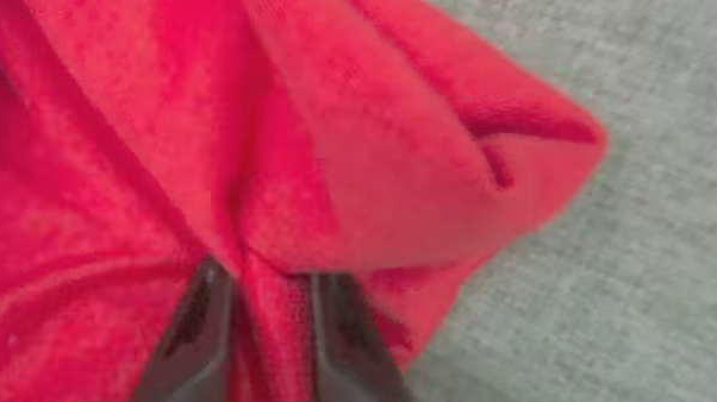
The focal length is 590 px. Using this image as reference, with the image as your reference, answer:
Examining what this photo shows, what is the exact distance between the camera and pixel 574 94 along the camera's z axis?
3.29 inches

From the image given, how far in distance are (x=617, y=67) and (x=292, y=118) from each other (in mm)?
43

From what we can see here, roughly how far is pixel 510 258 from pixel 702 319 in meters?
0.024

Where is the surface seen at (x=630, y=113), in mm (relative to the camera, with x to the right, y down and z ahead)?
(34, -11, 82)

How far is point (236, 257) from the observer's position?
0.292ft

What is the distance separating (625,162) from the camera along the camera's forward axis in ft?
0.272

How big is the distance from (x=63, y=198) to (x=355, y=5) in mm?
60

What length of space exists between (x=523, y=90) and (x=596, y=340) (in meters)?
0.035

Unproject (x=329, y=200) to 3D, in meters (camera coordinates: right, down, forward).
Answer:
(-0.004, 0.000, 0.084)

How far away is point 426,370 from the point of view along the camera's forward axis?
92mm

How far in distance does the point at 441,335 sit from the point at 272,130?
0.132 feet

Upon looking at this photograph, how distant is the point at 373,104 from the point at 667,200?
0.129 ft

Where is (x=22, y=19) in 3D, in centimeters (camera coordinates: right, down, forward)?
(-5.8, -3.2, 9.4)

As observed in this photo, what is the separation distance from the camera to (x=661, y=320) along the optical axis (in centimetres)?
8.4

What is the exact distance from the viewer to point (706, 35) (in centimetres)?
8.0

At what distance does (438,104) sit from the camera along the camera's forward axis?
78 mm

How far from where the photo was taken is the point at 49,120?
0.314 ft

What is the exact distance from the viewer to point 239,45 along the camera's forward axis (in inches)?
3.44
